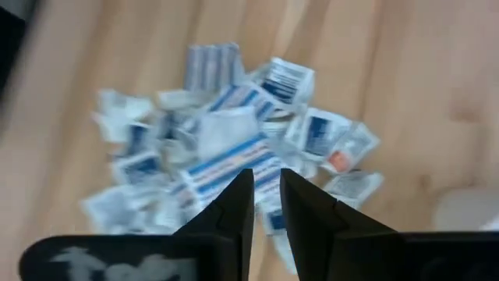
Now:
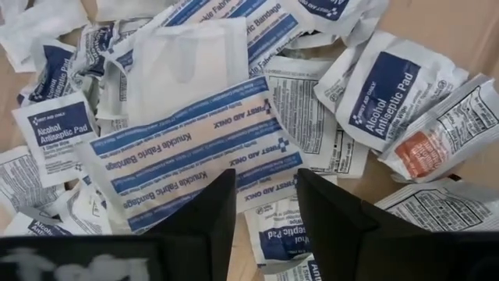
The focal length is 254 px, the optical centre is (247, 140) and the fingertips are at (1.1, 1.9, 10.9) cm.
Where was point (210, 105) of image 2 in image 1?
[240, 147]
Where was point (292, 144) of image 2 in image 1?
[281, 162]
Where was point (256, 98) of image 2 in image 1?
[261, 142]
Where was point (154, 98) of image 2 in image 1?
[212, 146]
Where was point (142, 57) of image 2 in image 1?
[203, 127]
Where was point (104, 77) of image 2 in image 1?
[176, 140]
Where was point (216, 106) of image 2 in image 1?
[243, 147]
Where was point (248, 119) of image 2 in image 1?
[259, 152]
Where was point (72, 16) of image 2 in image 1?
[147, 108]
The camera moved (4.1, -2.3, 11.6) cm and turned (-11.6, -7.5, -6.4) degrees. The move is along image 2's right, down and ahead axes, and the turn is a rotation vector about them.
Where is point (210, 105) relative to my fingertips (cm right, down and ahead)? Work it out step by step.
Match in image 1: (240, 147)
Lens distortion: small
Without the rotation = (240, 147) rotated by (11.6, 7.5, 6.4) degrees = (276, 96)
Shift in x = 276 - 210 = 66 px
Pixels from centre = 276 - 247 = 29 px
Depth = (focal length * move right - pixels from centre * move ahead) / shift = (254 * 4.1 - 29 * 11.6) / 66 = (1041.4 - 336.4) / 66 = 705 / 66 = 10.7 cm
Right of the camera = (x - centre x) * depth / focal length = (210 - 247) * 10.7 / 254 = -1.6 cm
Down from the camera = (y - centre y) * depth / focal length = (105 - 140) * 10.7 / 254 = -1.5 cm
From the fingertips = (right, down, depth) - fingertips = (-1.6, -1.5, 10.7) - (1.1, 1.9, 10.9) = (-2.7, -3.4, -0.2) cm
Between the fingers? no
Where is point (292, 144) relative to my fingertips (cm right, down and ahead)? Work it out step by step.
Match in image 1: (281, 162)
Lens distortion: small
Without the rotation = (281, 162) rotated by (11.6, 7.5, 6.4) degrees = (316, 116)
Shift in y = 116 - 144 = -28 px
Pixels from centre = 116 - 140 = -24 px
Depth = (focal length * move down - pixels from centre * move ahead) / shift = (254 * (-2.3) - (-24) * 11.6) / (-28) = (-584.2 - (-278.4)) / (-28) = -305.8 / (-28) = 10.9 cm
Right of the camera = (x - centre x) * depth / focal length = (292 - 247) * 10.9 / 254 = 1.9 cm
Down from the camera = (y - centre y) * depth / focal length = (144 - 140) * 10.9 / 254 = 0.2 cm
From the fingertips = (right, down, depth) - fingertips = (1.9, 0.2, 10.9) - (1.1, 1.9, 10.9) = (0.8, -1.7, 0.0) cm
Between the fingers? maybe
